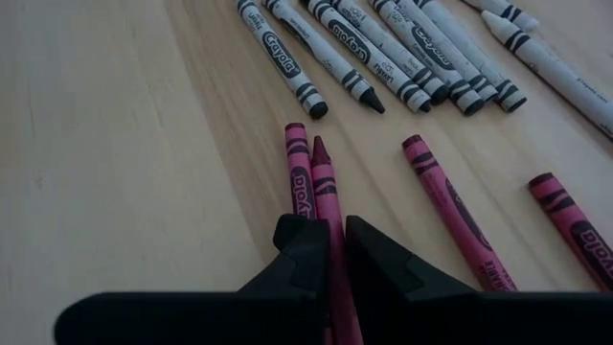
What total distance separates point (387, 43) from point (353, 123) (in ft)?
0.139

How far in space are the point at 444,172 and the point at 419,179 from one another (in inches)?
0.44

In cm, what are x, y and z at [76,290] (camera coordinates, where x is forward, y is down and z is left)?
(10.8, 4.1, 8.2)

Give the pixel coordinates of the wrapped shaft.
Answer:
[333, 225]

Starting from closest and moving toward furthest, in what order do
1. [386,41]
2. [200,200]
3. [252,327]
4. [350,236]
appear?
[252,327]
[350,236]
[200,200]
[386,41]

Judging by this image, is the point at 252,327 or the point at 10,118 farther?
the point at 10,118

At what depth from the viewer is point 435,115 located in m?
0.134

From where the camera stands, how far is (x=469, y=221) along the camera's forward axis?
0.362 ft

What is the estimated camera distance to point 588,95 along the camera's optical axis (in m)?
0.129

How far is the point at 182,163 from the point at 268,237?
0.047 metres

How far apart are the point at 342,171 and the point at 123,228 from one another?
0.282 feet

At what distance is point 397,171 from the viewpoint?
0.406 ft

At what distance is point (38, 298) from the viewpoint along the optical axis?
10.7 cm

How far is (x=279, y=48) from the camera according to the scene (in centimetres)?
13.9

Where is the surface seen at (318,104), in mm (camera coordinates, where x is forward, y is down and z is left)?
(129, -28, -3)

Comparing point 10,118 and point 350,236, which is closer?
point 350,236

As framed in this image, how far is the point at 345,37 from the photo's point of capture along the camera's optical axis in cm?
14.4

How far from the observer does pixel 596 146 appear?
12.7cm
